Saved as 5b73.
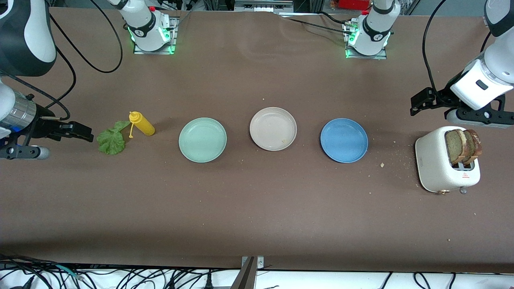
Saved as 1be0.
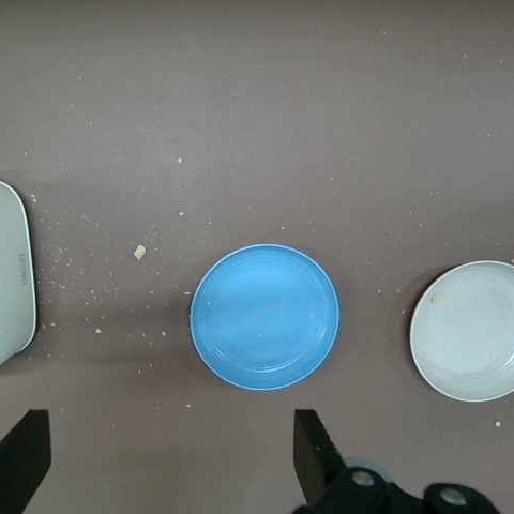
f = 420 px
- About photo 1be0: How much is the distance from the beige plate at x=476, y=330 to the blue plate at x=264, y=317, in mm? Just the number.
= 300
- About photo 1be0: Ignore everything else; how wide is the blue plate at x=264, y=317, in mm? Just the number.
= 200
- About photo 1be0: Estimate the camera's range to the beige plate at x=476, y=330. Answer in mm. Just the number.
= 578
